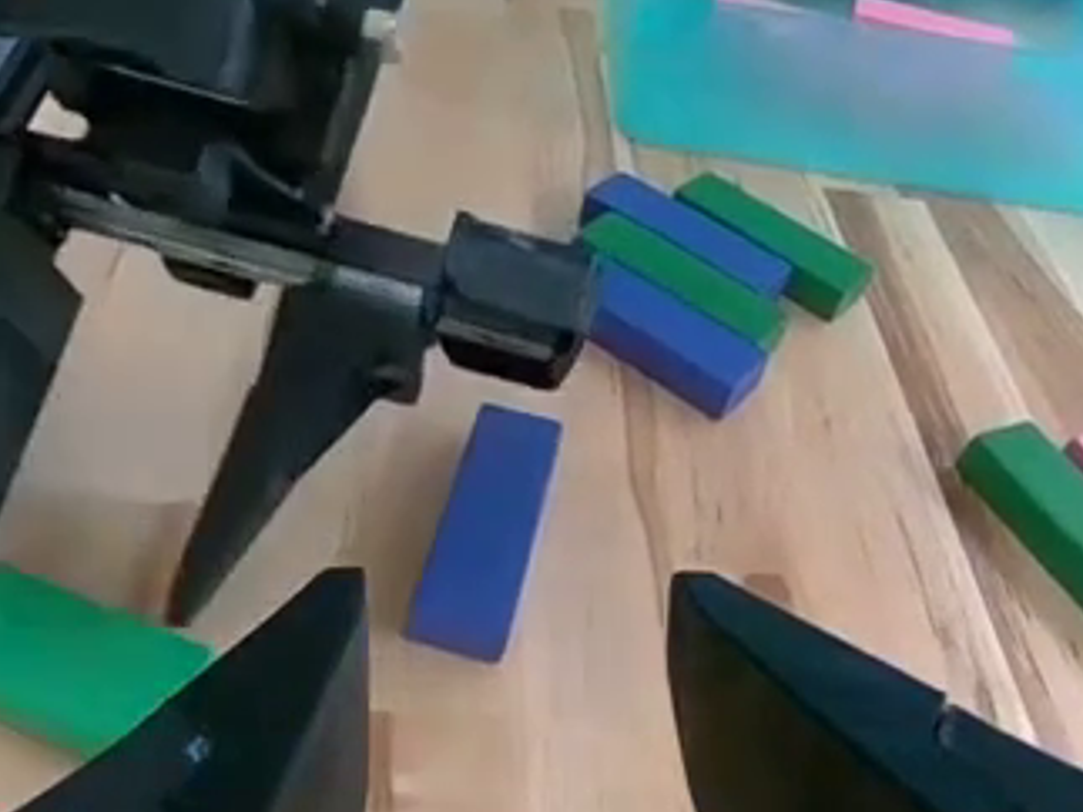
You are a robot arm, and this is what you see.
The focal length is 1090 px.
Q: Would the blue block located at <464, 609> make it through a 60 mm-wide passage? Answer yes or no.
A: yes
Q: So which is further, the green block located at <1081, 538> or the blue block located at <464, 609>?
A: the green block
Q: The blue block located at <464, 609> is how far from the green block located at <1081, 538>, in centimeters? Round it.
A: 18 cm
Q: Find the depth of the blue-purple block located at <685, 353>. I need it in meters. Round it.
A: 0.34 m
